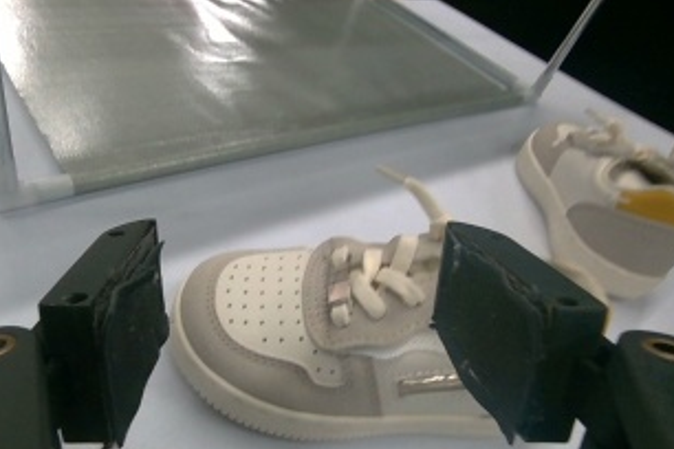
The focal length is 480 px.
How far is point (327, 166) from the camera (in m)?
0.308
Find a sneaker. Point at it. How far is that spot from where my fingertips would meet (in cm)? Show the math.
Where the fingertips would meet: at (314, 289), depth: about 11.2 cm
Sneaker: at (622, 212), depth: about 26.8 cm
Ahead = object depth - fingertip depth = 26.8 - 11.2 = 15.6 cm
Right of the fingertips: about 19.0 cm
Down from the fingertips: about -3.4 cm
Distance = sqrt(ahead^2 + right^2 + down^2) = sqrt(15.6^2 + 19.0^2 + (-3.4)^2) = 24.8 cm
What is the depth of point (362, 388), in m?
0.162
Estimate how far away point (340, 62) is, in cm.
42.0
